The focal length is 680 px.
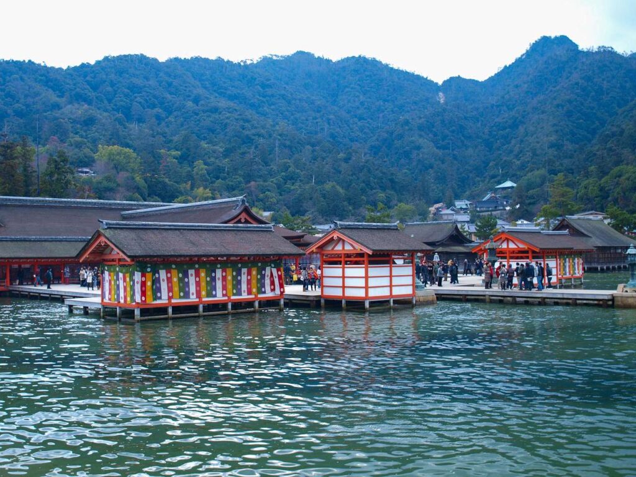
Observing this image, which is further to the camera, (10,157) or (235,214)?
(10,157)

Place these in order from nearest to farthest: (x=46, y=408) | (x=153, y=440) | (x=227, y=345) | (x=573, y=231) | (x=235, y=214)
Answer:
(x=153, y=440)
(x=46, y=408)
(x=227, y=345)
(x=235, y=214)
(x=573, y=231)

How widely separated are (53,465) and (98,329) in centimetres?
1579

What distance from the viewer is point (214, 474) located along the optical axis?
9.99 meters

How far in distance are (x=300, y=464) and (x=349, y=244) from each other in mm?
21799

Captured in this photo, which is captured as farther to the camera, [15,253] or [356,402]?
[15,253]

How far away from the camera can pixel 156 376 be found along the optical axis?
16.7 metres

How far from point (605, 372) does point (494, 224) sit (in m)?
64.5

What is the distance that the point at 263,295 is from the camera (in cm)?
3189

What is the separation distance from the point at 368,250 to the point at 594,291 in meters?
11.2

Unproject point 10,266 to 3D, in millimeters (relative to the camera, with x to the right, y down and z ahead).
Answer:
(-21015, 1930, 46406)

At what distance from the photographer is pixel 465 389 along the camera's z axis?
14.9 metres

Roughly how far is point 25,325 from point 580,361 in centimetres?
2107

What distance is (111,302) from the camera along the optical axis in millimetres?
28766

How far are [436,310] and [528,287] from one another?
6.56 metres

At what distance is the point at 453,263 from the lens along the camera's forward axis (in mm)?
44031

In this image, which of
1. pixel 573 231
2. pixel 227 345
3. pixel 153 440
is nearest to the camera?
pixel 153 440

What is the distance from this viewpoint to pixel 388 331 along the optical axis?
2452 cm

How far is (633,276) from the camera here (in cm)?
3181

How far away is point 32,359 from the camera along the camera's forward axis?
19375 millimetres

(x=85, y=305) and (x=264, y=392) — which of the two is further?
(x=85, y=305)

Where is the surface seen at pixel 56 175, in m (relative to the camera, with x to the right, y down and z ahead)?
(-28.99, -7.00, 75.44)

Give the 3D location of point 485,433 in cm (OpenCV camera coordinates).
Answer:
(289, 336, 1172)
